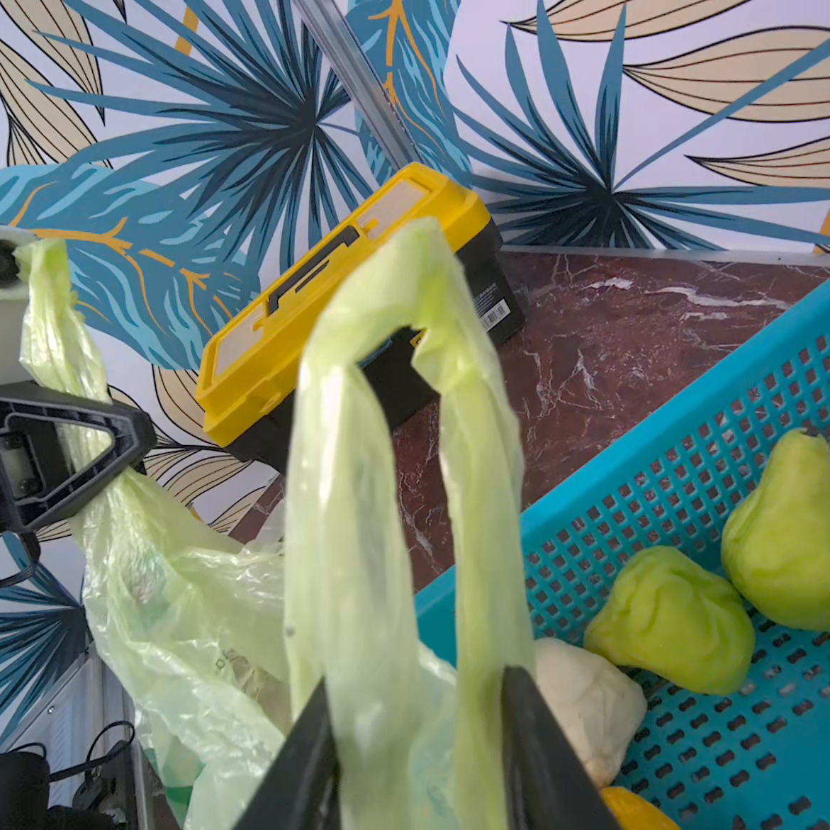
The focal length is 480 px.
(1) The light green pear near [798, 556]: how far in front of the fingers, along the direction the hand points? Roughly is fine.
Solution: Something like 12 cm.
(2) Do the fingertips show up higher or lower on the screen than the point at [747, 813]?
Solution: The fingertips are higher in the frame.
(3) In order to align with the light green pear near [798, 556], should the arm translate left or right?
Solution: Right, no doubt.
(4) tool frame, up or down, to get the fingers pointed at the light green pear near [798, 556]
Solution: The gripper should go down.
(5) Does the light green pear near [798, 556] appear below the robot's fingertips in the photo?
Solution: No.
